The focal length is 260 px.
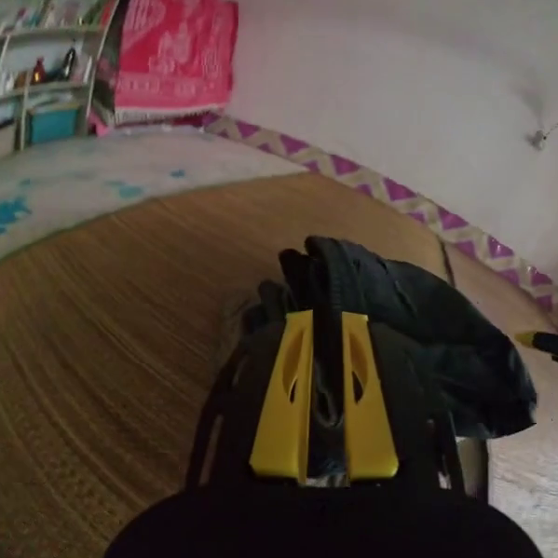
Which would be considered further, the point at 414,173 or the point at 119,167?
the point at 414,173

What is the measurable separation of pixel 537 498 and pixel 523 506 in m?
0.07

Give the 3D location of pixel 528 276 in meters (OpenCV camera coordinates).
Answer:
(1.635, -0.078, 1.250)

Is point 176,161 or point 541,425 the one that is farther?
point 176,161

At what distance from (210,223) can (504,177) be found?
1592mm

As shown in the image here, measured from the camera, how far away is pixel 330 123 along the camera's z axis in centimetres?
148.2

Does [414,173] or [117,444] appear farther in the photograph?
[414,173]

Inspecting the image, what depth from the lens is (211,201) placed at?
84.1 centimetres

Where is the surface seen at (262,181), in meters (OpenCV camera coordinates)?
(-0.084, -0.434, 1.158)

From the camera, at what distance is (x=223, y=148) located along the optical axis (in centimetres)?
150.7

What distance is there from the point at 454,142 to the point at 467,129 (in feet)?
0.38

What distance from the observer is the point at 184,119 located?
1.64 meters

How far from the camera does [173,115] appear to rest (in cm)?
152.1

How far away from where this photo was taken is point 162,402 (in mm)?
312

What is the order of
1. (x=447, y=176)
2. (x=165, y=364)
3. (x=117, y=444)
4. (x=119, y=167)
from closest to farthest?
(x=117, y=444) < (x=165, y=364) < (x=119, y=167) < (x=447, y=176)

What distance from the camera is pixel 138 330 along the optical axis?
1.288 feet

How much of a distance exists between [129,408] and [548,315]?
2087 millimetres

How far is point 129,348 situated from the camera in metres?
0.36

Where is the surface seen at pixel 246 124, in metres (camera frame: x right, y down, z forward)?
(-0.261, -1.069, 1.706)

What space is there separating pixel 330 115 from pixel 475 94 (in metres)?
0.87

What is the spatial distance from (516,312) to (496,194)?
745 mm

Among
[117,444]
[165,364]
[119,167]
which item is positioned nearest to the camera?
[117,444]

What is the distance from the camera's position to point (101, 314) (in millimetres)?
396
